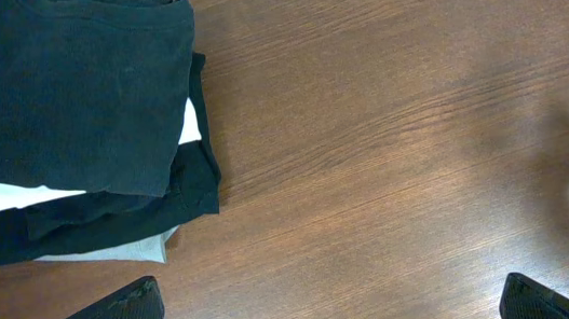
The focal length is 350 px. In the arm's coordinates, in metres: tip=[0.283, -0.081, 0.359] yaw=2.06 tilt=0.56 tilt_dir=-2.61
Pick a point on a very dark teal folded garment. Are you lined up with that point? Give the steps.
Very dark teal folded garment: at (85, 83)
Going straight down, the gripper lands at: (341, 225)
Offset right in the picture: about -0.256 m
Offset up in the picture: about 0.143 m
Picture right, in the arm's axes = (cos(yaw), sin(yaw)) = (cos(2.06), sin(2.06)) = (-0.470, 0.883)
Picture up, in the arm's axes = (-sin(yaw), cos(yaw)) = (-0.883, -0.470)
Move = offset right * picture right + offset up * picture up = -0.256 * (-0.470, 0.883) + 0.143 * (-0.883, -0.470) = (-0.006, -0.293) m
Goal = tip + move = (0.283, -0.081) + (-0.006, -0.293) = (0.277, -0.374) m
Distance to move = sqrt((-0.006)^2 + (-0.293)^2) = 0.293 m
Lined up (within 0.02 m)? 0.293 >= 0.02, so no
